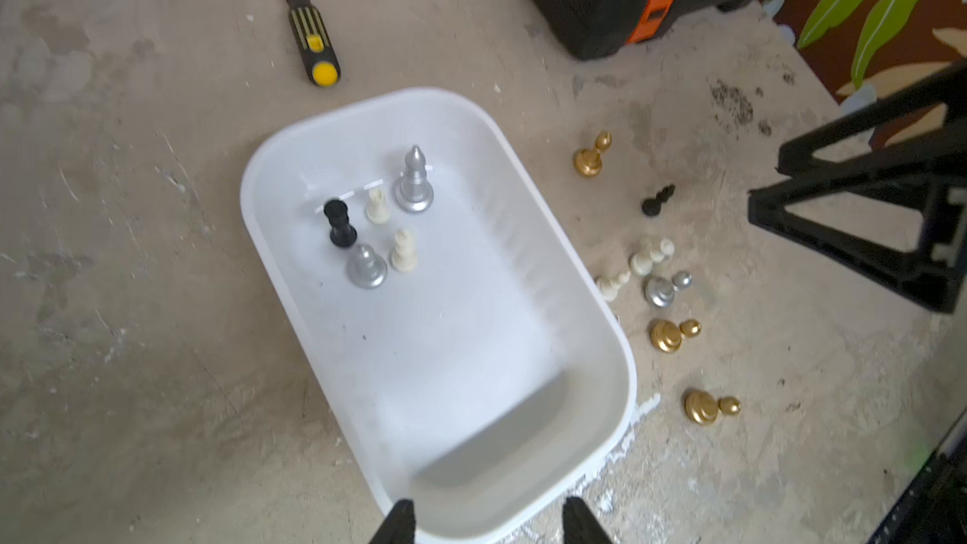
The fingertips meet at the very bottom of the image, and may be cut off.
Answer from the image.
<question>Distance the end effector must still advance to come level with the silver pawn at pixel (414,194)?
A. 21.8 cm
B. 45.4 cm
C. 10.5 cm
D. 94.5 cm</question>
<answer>A. 21.8 cm</answer>
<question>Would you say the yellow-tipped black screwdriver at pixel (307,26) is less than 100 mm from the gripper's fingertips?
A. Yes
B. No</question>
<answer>B. No</answer>
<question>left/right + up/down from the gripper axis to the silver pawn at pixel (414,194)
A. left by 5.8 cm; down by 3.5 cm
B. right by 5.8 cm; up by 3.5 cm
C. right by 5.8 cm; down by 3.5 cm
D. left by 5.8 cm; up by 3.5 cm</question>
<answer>D. left by 5.8 cm; up by 3.5 cm</answer>
